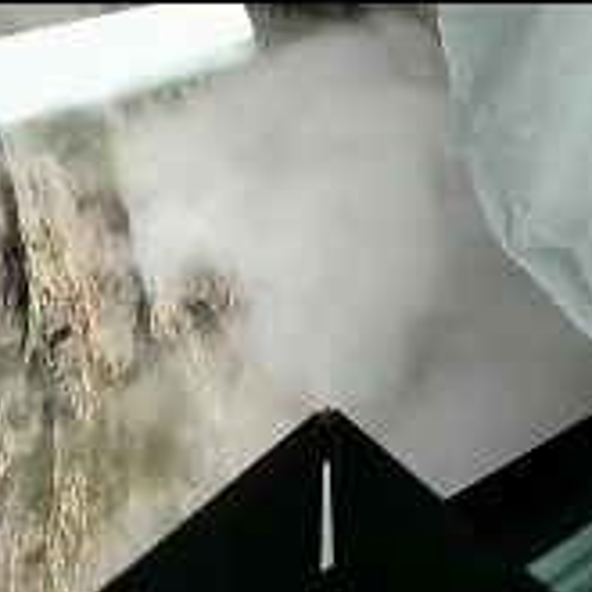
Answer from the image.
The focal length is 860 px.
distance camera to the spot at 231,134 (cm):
51
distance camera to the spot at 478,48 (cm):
59
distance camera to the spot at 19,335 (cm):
45
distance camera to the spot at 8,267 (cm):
45
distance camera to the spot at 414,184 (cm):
56
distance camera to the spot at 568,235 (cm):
60
